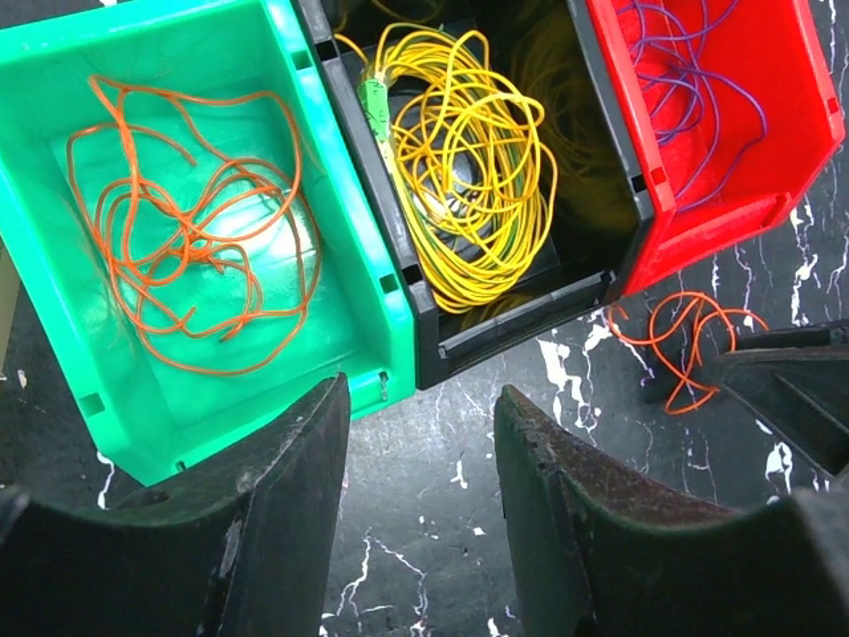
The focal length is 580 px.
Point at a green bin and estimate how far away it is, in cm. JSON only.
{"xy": [211, 49], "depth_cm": 22.4}
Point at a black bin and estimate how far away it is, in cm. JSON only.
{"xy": [575, 279], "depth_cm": 28.9}
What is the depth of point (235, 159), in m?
0.273
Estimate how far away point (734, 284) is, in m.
0.364
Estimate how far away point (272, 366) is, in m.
0.284
